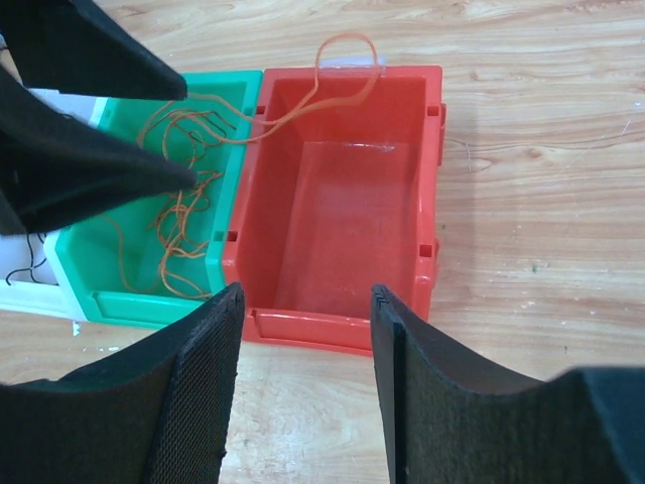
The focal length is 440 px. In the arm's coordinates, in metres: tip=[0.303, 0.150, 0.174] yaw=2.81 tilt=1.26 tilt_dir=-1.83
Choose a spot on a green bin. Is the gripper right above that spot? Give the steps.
Green bin: at (149, 308)
Going straight down, the gripper lands at: (369, 356)
Gap right in the picture ≈ -0.144 m
Gap up in the picture ≈ 0.030 m
Picture right, in the arm's axes = (cos(yaw), sin(yaw)) = (cos(2.81), sin(2.81)) = (-0.946, 0.326)
Picture up, in the arm's axes = (-sin(yaw), cos(yaw)) = (-0.326, -0.946)
Move = gap right × picture right + gap up × picture up = -0.144 × (-0.946, 0.326) + 0.030 × (-0.326, -0.946) = (0.126, -0.075) m
Goal = tip + move = (0.303, 0.150) + (0.126, -0.075) = (0.429, 0.075) m
Distance to move = √(0.126² + (-0.075)²) = 0.147 m
Lined up (within 0.02 m)? 0.147 ≥ 0.02, so no
